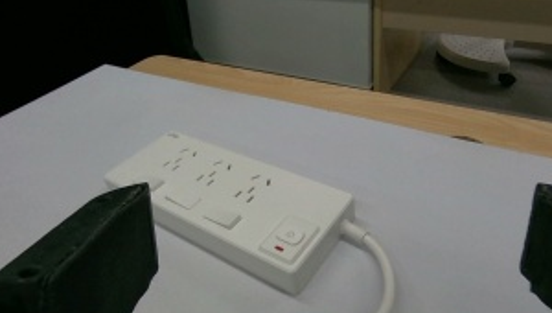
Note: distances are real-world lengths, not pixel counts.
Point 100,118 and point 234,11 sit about 139.9 cm from each other.
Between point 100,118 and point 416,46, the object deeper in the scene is point 416,46.
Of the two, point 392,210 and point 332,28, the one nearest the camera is point 392,210.
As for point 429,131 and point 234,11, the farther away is point 234,11.
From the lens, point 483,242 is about 28.1 cm away.
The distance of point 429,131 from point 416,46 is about 168.7 cm.
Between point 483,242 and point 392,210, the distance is 7.0 cm.
